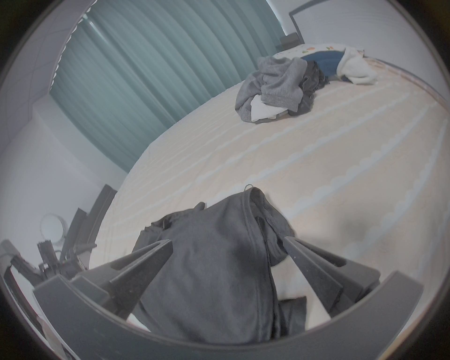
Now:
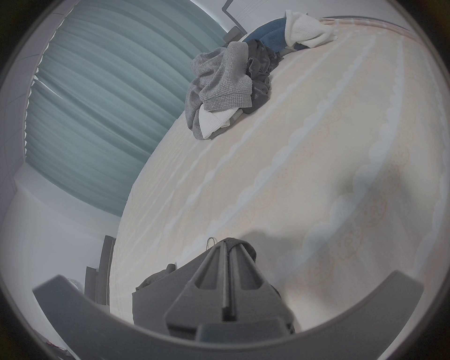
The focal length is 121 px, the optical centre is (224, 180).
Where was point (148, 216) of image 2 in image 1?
[174, 169]
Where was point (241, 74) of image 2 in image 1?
[296, 86]
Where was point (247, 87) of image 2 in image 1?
[299, 97]
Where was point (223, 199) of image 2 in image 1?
[263, 163]
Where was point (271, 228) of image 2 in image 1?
[295, 183]
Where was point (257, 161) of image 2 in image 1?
[292, 147]
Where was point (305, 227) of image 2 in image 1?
[315, 186]
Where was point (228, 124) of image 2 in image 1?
[274, 117]
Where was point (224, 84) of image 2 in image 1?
[285, 89]
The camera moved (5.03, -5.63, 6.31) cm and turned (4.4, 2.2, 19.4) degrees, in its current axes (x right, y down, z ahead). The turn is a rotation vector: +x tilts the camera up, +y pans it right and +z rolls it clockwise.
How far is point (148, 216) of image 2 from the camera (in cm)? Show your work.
In image 1: (174, 169)
Lens distortion: too large to triangulate
Estimated depth ≈ 32.7 cm
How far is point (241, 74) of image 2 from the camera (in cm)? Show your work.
In image 1: (296, 86)
Lens distortion: too large to triangulate
Estimated depth ≈ 16.6 cm
